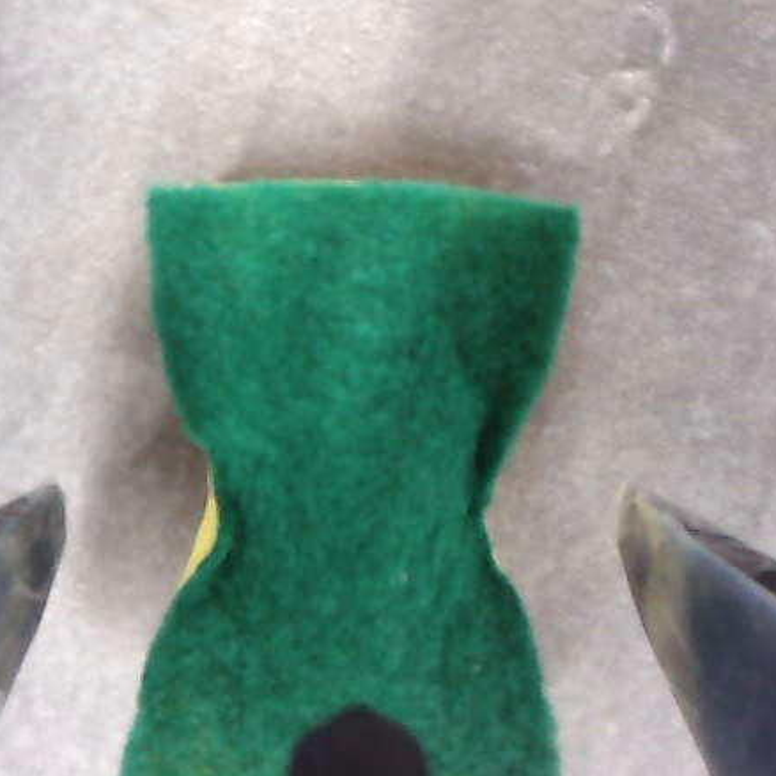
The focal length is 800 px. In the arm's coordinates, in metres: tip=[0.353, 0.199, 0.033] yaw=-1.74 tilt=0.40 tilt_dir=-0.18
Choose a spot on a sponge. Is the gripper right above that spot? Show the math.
Sponge: at (356, 463)
Going straight down, the gripper lands at: (344, 506)
Gap right in the image ≈ 0.002 m
Gap up in the image ≈ 0.008 m
Image right, in the arm's axes = (cos(yaw), sin(yaw)) = (cos(-1.74), sin(-1.74)) = (-0.168, -0.986)
Image up, in the arm's axes = (-sin(yaw), cos(yaw)) = (0.986, -0.168)
Move = gap right × image right + gap up × image up = 0.002 × (-0.168, -0.986) + 0.008 × (0.986, -0.168) = (0.008, -0.003) m
New position = tip + move = (0.353, 0.199) + (0.008, -0.003) = (0.361, 0.196) m
Distance to move = √(0.008² + (-0.003)²) = 0.009 m
Lined up (within 0.02 m)? 0.009 < 0.02, so yes
